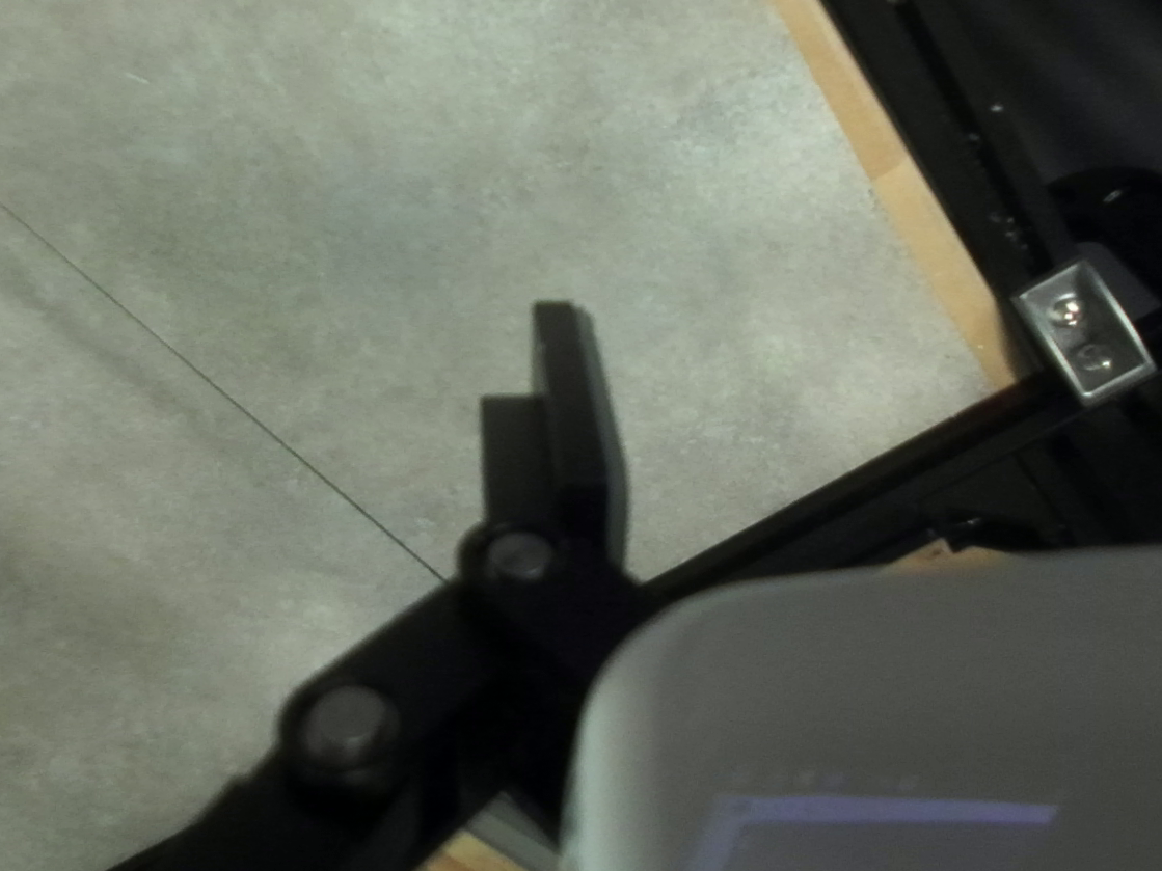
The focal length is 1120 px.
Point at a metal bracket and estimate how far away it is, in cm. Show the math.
Pixel: (1068, 303)
Edge pixels: (1048, 275), (1122, 389)
Span in pixels = √((1122 - 1048)² + (389 - 275)²) = 136 px
True span ≈ 3.4 cm
Depth = focal length × true span / span in pixels = 1120 × 3.4 / 136 = 28.0 cm
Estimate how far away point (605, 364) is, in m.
0.290
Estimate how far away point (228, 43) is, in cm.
23.7
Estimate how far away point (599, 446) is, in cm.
11.6
